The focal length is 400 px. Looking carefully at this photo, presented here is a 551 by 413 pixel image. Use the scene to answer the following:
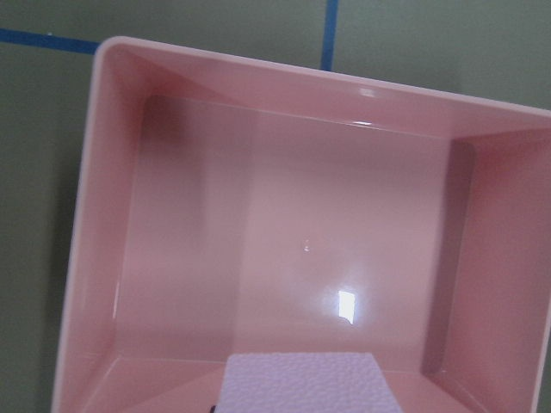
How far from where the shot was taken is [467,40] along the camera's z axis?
0.368 m

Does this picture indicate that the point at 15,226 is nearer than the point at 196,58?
No

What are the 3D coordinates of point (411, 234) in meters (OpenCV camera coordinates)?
(0.126, 0.024, 0.371)

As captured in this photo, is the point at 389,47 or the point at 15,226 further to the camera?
the point at 389,47

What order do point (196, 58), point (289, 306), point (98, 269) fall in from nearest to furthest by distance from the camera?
point (196, 58) < point (98, 269) < point (289, 306)

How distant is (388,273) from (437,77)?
0.186m

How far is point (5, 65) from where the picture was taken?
1.025 ft

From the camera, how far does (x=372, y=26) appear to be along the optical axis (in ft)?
1.161

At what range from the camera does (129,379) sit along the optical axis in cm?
31.1

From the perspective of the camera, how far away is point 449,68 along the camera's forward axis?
1.204 ft

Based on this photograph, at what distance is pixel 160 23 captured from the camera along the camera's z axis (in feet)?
1.075

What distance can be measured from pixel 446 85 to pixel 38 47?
1.147 feet

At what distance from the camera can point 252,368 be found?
15.4cm

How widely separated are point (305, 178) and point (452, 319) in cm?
19.8

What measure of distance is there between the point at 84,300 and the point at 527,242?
32.4 centimetres

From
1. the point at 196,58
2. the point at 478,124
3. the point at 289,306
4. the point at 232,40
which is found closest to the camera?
the point at 196,58

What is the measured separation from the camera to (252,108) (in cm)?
34.1

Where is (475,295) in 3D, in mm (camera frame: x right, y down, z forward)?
(179, 78, 357)

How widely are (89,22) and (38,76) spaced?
59mm

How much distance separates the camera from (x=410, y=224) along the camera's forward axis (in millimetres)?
370

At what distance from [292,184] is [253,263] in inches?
3.05

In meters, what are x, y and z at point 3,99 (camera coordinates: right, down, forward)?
(-0.215, -0.086, 0.314)

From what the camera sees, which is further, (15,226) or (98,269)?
(15,226)
